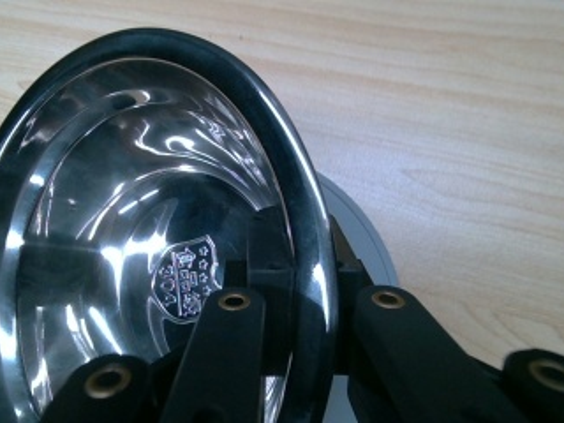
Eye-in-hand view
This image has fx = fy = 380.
Input: Need depth of the spot at [400, 274] from the camera. (in inches) Digits only.
Output: 6.9
Input: Looking at this photo, what's the depth of the spot at [346, 335]? (in inches) Digits only.
Output: 3.1
Input: Okay, the spot at [561, 27] versus the spot at [474, 270]: which one's closer to the camera?
Output: spot at [474, 270]
Input: Am I right that the spot at [464, 81] is closer to the camera than the spot at [348, 332], or not?
Output: no
Input: Guess how far the spot at [411, 155] is from the lens. (in inches) Digits only.
Output: 7.4
Input: I need the actual distance from the spot at [561, 27] to the spot at [411, 155], not the on-screen one. (in inches) Digits only.
Output: 4.0
Input: In three-dimensional space, how far apart are the spot at [400, 274] and the spot at [474, 270]? (in inches) Digits only.
Output: 1.2
